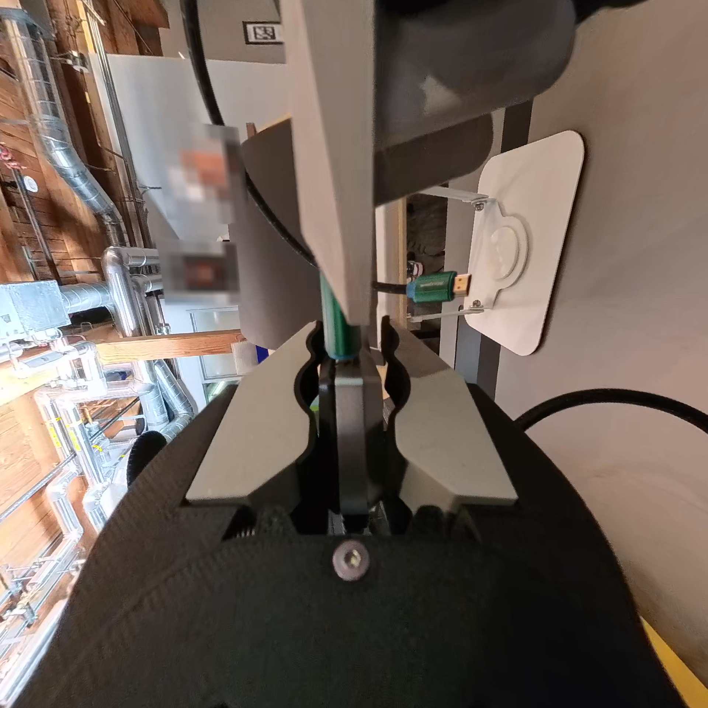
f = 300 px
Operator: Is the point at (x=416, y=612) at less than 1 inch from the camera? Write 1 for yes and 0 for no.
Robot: 0
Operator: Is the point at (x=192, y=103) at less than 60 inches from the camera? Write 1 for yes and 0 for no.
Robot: 0
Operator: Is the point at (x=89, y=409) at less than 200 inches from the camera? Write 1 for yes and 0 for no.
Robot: 1
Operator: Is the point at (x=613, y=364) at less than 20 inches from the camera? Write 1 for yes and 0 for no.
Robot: 1
